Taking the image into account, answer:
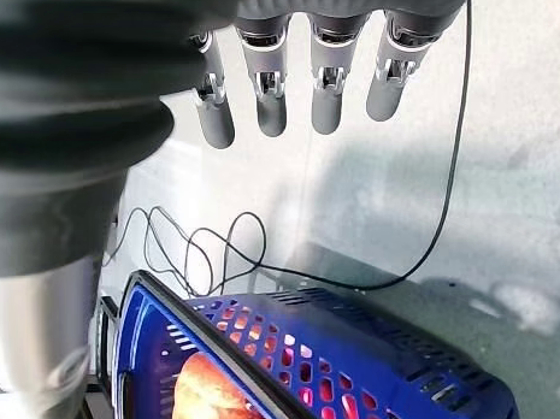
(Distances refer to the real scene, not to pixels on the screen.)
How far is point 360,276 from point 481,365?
219mm

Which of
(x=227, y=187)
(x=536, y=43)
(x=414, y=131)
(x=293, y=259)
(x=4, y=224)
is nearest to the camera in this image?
(x=4, y=224)

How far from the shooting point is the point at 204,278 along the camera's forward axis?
1.116 m

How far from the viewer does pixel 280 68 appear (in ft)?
0.495

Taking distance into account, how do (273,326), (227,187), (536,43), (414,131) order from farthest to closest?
(227,187) → (414,131) → (536,43) → (273,326)

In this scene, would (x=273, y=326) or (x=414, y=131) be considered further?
(x=414, y=131)

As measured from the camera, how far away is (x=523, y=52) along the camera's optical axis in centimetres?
48.6

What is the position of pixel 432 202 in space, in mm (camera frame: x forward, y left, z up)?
(566, -230, 9)

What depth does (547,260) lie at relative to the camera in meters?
0.458

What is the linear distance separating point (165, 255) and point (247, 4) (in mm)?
1304

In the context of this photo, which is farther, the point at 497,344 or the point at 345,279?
the point at 345,279

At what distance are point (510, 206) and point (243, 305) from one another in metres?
0.363

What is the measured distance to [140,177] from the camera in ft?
4.941

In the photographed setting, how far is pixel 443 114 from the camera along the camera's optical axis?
1.832 feet

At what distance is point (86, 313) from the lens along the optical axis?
0.234 feet

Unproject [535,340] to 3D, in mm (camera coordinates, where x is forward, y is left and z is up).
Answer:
(465, -319, -164)

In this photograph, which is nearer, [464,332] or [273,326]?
[273,326]

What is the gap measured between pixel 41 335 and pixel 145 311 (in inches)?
18.31

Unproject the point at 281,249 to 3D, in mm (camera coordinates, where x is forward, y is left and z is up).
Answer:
(825, -3, -90)

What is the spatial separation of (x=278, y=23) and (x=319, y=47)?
0.025m

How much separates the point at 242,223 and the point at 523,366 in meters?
0.643

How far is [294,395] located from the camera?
0.265 meters

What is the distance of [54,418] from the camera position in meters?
0.077
